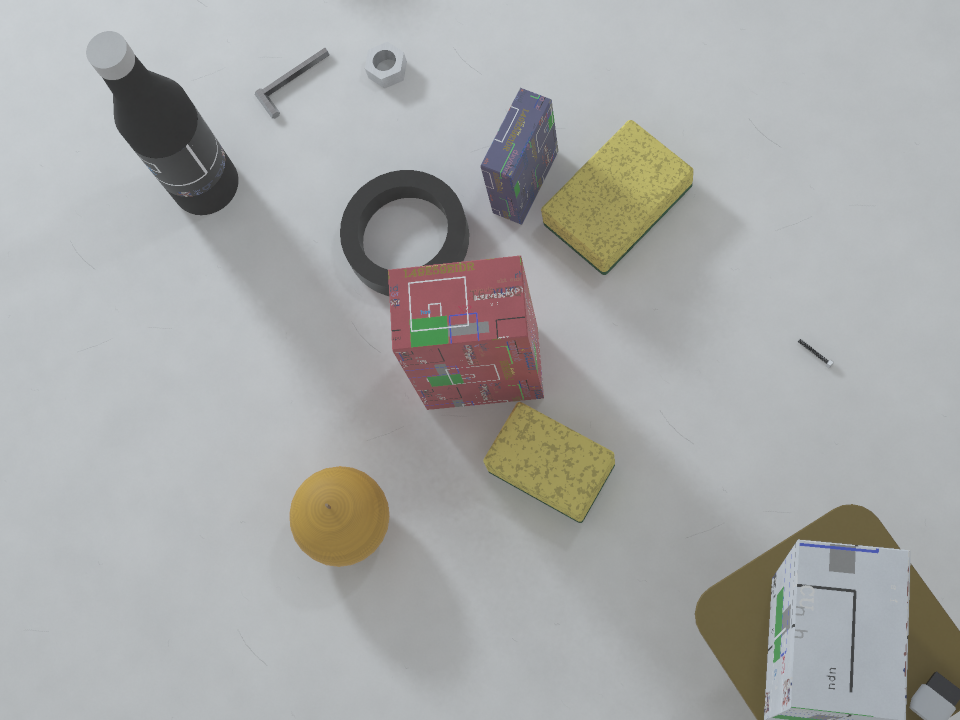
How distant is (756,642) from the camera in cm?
90.6

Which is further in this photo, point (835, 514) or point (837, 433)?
point (837, 433)

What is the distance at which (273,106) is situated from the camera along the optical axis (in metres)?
1.196

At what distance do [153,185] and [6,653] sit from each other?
41.3 centimetres

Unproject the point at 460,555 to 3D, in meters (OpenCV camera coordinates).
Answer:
(-0.015, 0.154, 1.069)

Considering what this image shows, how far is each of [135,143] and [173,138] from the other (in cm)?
2.9

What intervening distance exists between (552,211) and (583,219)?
26 millimetres

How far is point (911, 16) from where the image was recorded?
1.160 meters

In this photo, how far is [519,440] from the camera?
105.1 centimetres

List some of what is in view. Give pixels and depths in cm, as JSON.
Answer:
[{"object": "box", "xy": [520, 156], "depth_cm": 105.8}]

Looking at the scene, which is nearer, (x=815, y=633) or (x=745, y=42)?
(x=815, y=633)

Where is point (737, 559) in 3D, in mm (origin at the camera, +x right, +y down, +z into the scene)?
(198, 153, 1044)

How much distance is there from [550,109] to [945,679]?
0.514 meters

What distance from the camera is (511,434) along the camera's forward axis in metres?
1.053

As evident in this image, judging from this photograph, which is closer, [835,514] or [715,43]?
[835,514]

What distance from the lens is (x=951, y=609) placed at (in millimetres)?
1015

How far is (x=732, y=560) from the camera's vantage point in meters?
1.044

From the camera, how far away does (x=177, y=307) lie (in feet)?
3.801
